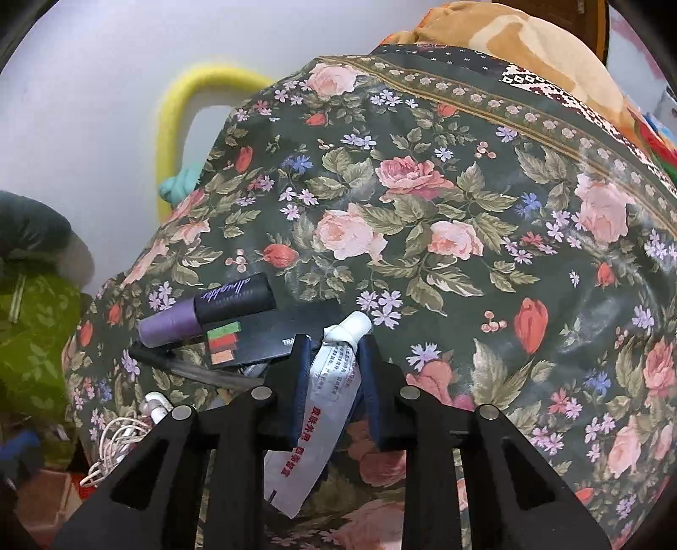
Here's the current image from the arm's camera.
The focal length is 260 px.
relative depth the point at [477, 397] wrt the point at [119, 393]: -5.1 cm
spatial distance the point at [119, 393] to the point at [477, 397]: 24.3 cm
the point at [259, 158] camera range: 21.5 cm
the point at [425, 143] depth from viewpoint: 18.8 cm
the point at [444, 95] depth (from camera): 18.5 cm
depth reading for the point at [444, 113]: 18.5 cm
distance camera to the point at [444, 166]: 17.8 cm
